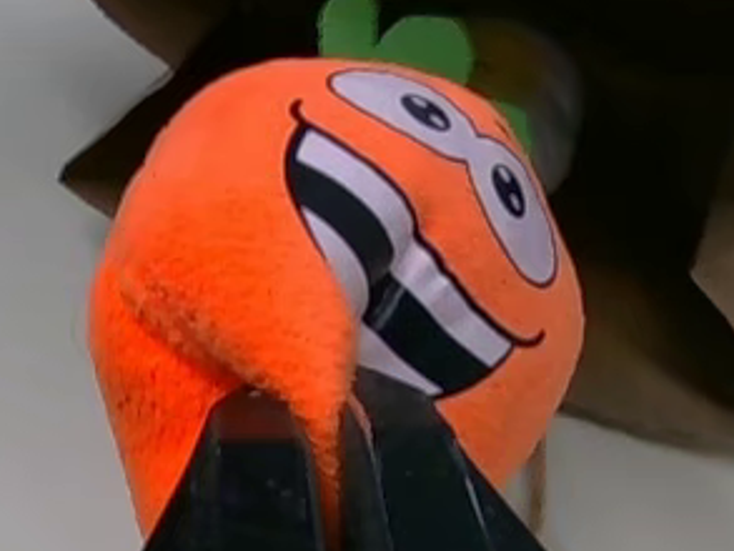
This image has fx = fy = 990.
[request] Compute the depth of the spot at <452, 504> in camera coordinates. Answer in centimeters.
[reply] around 7.4 centimeters
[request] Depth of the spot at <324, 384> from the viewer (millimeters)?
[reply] around 92 millimeters
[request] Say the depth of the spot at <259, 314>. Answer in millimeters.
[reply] around 97 millimeters
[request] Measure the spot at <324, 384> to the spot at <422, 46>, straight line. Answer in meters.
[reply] around 0.154 meters
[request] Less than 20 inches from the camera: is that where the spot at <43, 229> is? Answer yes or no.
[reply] yes
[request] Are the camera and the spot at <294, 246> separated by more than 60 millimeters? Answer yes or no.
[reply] yes
